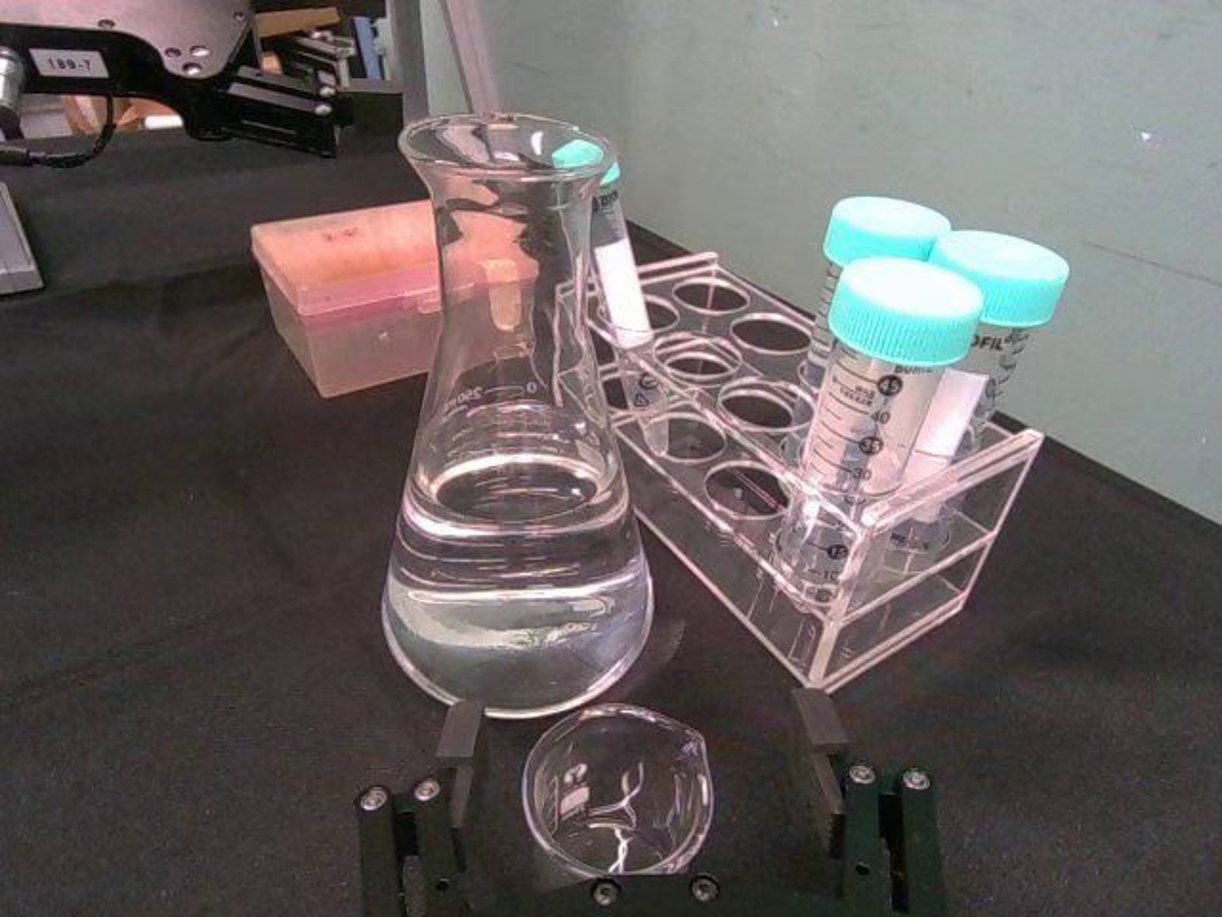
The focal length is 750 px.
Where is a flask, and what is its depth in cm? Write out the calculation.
Location: (514, 480)
Edges: (518, 117), (518, 717)
Apparent size = 717 - 117 = 600 px
Physical size ≈ 15.8 cm
Distance from the camera = focal length * physical size / apparent size = 750 * 15.8 / 600 = 19.8 cm
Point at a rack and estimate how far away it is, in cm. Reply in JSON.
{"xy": [827, 646], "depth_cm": 21.8}
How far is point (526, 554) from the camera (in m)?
0.195
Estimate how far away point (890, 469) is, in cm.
20.0
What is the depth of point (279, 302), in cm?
34.9
